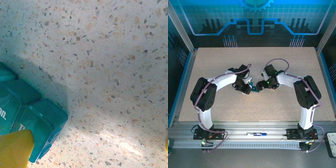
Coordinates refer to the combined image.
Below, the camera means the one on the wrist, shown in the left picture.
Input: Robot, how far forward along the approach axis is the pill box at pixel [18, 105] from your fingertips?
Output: It's 1.1 cm.
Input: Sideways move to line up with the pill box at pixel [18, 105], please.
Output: Probably 5.8 cm left.
